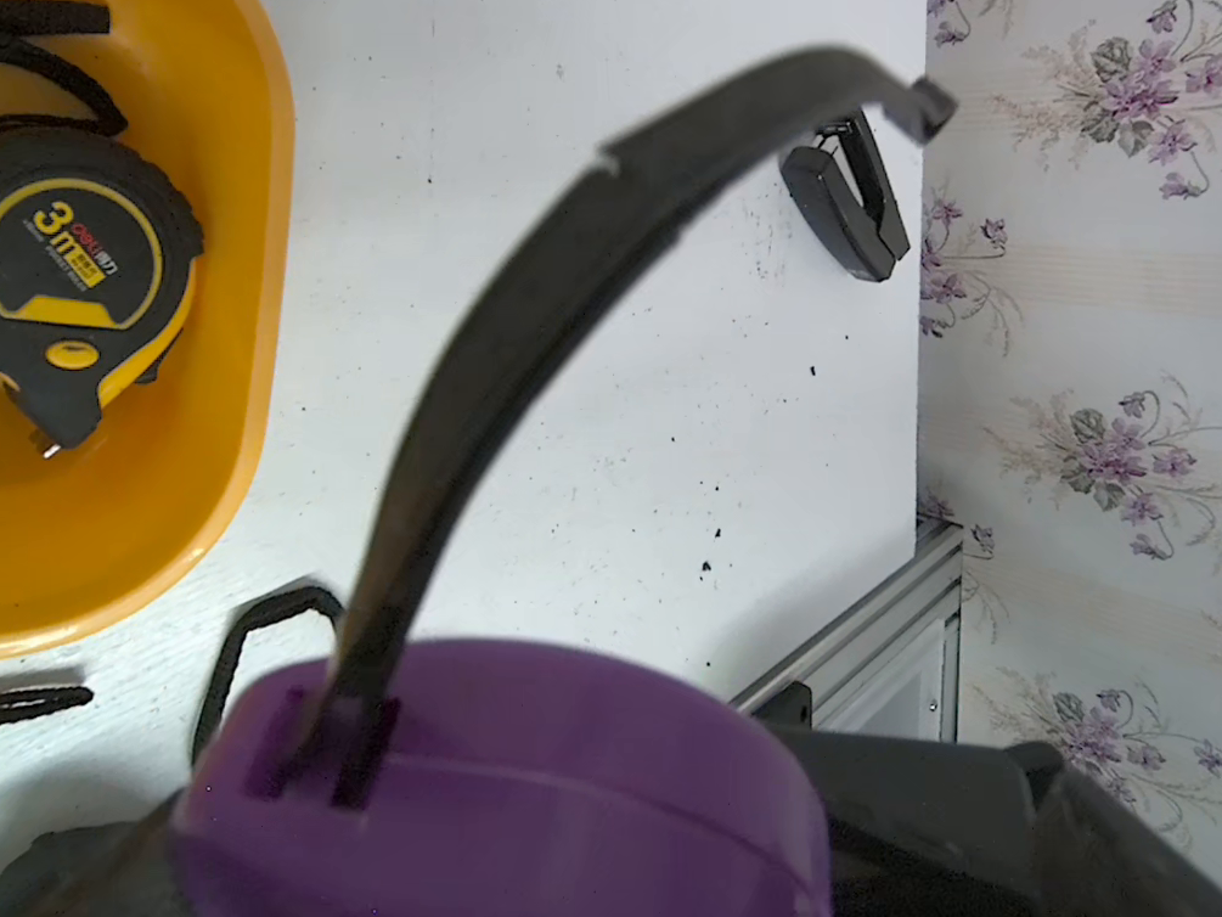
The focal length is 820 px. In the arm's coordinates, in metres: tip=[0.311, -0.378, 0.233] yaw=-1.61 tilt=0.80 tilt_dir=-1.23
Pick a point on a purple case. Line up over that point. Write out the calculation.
Purple case: at (521, 848)
Going straight down, the gripper lands at: (191, 465)
Error right in the image ≈ -0.019 m (measured in the arm's xy plane; from this camera angle, the point appears right of the landing spot)
Error up in the image ≈ 0.009 m (measured in the arm's xy plane; from this camera angle, the point appears below the landing spot)
Image right, in the arm's axes = (cos(yaw), sin(yaw)) = (cos(-1.61), sin(-1.61)) = (-0.039, -0.999)
Image up, in the arm's axes = (-sin(yaw), cos(yaw)) = (0.999, -0.039)
Move = error right * image right + error up * image up = -0.019 * (-0.039, -0.999) + 0.009 * (0.999, -0.039) = (0.010, 0.019) m
New position = tip + move = (0.311, -0.378) + (0.010, 0.019) = (0.321, -0.359) m
Length of the move = sqrt(0.010^2 + 0.019^2) = 0.021 m
Lined up before the move (within 0.02 m)? 0.021 >= 0.02, so no
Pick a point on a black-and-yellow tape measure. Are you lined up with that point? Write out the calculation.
Black-and-yellow tape measure: at (43, 268)
Going straight down, the gripper lands at: (191, 465)
Error right in the image ≈ -0.024 m
Error up in the image ≈ 0.048 m
Image right, in the arm's axes = (cos(yaw), sin(yaw)) = (cos(-1.61), sin(-1.61)) = (-0.039, -0.999)
Image up, in the arm's axes = (-sin(yaw), cos(yaw)) = (0.999, -0.039)
Move = error right * image right + error up * image up = -0.024 * (-0.039, -0.999) + 0.048 * (0.999, -0.039) = (0.049, 0.022) m
New position = tip + move = (0.311, -0.378) + (0.049, 0.022) = (0.360, -0.356) m
Length of the move = sqrt(0.049^2 + 0.022^2) = 0.054 m
Lined up (within 0.02 m)? 0.054 >= 0.02, so no
